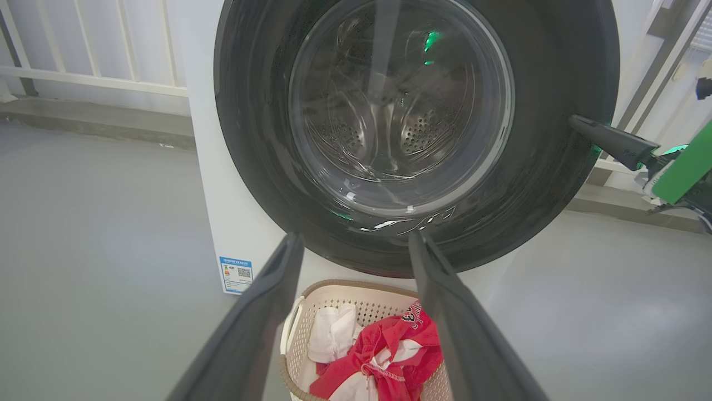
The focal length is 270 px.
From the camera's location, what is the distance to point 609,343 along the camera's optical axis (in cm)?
77.7

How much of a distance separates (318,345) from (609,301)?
1050 mm

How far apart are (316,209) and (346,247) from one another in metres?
0.094

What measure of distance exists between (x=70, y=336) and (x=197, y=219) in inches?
17.39

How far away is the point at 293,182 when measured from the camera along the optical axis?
48.6 cm

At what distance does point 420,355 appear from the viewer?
467mm

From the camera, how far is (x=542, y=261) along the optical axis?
3.483 ft

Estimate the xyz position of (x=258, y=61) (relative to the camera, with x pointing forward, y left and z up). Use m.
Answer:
(0.398, 0.150, 0.229)

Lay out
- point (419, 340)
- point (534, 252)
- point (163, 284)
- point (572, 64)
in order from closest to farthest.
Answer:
point (572, 64) < point (419, 340) < point (163, 284) < point (534, 252)

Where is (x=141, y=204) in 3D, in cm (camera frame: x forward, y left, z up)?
(89.7, 74.3, 3.2)

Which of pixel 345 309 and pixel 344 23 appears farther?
pixel 345 309

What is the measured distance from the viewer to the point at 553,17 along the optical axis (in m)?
0.312

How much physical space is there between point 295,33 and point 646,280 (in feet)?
5.131

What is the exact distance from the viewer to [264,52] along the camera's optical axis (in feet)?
1.288

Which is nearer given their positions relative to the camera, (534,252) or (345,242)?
(345,242)

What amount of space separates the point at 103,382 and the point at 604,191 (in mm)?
2212

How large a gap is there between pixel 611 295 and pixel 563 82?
40.39 inches

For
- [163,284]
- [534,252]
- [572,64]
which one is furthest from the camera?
[534,252]

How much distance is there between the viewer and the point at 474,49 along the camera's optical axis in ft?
1.261

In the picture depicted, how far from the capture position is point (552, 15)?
0.311 metres

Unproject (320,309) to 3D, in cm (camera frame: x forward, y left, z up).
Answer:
(62.0, 8.8, -22.0)

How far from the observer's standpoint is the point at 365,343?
494 millimetres

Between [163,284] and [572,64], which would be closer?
[572,64]
